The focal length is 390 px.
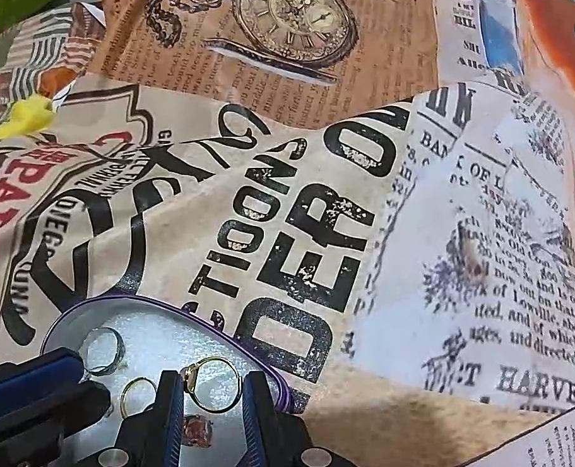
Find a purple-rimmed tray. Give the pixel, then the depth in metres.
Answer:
[149, 302], 0.145 metres

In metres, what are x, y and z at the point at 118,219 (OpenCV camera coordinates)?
(-0.087, -0.009, 0.190)

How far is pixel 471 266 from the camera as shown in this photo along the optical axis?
0.562 feet

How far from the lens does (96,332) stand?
145mm

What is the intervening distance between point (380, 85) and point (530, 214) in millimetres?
201

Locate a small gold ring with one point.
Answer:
(137, 380)

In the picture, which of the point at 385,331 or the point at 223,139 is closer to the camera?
the point at 385,331

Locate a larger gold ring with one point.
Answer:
[211, 359]

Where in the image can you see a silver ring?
(105, 350)

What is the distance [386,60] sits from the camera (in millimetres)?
364

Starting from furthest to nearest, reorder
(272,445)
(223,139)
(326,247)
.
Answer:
1. (223,139)
2. (326,247)
3. (272,445)

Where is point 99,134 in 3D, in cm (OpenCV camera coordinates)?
(-17.6, -10.2, 33.8)

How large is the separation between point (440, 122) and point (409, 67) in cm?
17.7

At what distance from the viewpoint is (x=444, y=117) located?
8.79 inches

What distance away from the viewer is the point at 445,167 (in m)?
0.216

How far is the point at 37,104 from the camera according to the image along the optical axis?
369mm

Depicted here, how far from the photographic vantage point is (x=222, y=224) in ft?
0.617

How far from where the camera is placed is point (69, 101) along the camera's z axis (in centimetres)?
33.8

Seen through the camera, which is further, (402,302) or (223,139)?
(223,139)

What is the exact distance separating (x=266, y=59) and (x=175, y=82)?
0.086 meters

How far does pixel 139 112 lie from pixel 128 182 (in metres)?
0.145
